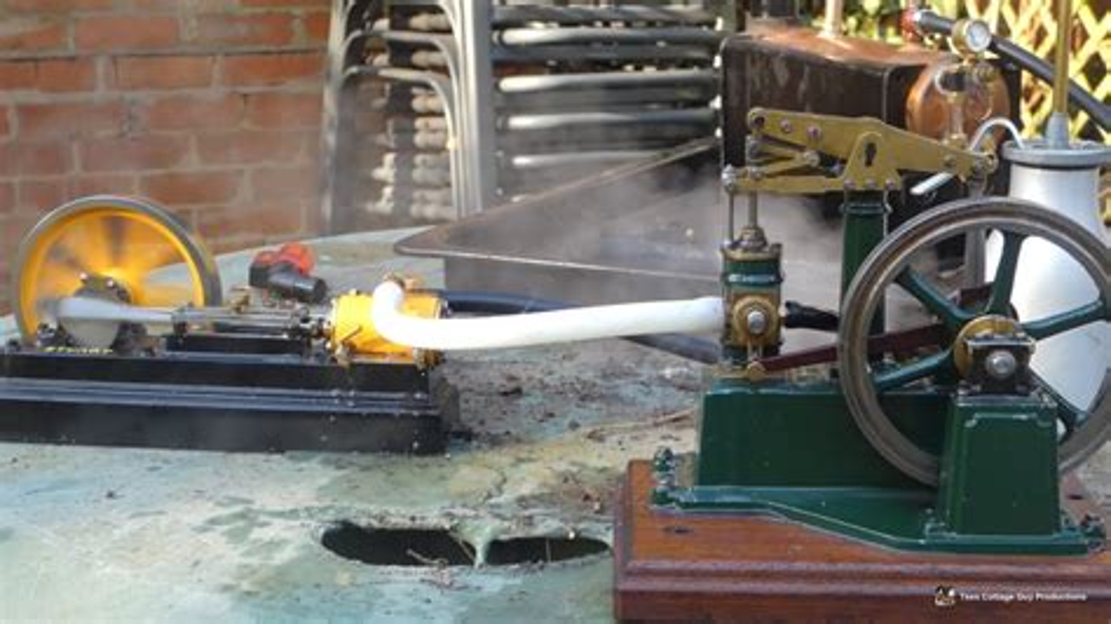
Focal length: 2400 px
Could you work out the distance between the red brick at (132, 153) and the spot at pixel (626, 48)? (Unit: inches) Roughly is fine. 37 inches.
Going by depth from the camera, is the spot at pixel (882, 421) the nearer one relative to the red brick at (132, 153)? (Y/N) Y.
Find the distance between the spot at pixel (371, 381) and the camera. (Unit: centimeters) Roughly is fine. 228 centimeters.
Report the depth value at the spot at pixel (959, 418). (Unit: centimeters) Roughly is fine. 195 centimeters.
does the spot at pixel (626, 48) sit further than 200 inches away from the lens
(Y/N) N.
